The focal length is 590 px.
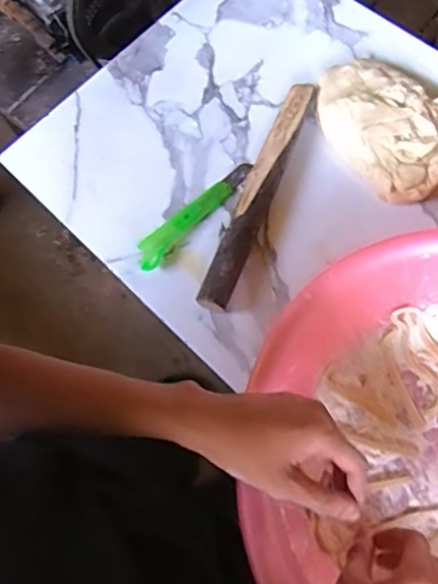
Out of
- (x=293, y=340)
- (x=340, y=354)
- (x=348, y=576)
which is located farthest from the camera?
(x=340, y=354)

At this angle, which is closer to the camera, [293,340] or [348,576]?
[348,576]

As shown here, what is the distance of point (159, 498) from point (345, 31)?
0.606 m

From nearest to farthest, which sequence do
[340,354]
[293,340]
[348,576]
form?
[348,576] → [293,340] → [340,354]

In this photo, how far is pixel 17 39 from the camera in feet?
3.454

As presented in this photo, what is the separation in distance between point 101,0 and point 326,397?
0.607 metres

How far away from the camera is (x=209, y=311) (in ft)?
2.156

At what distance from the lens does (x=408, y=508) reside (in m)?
0.601

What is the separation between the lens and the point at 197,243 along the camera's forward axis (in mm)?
681

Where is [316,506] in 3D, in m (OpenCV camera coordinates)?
(0.072, 0.153, 0.455)

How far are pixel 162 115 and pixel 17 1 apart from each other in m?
0.313

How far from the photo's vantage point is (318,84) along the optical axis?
2.320ft

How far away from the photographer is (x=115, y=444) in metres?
0.526

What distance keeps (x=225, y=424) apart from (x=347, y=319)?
191 millimetres

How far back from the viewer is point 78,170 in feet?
2.381

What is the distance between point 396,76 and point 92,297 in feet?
3.587

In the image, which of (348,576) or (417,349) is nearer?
(348,576)

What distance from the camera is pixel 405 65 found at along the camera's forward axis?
727 millimetres

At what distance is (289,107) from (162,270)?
0.251m

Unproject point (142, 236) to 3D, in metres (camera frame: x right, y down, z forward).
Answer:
(-0.090, -0.069, 0.692)

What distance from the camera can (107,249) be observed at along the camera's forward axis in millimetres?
691

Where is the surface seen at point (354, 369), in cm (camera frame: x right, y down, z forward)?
(14.4, 7.8, 63.5)
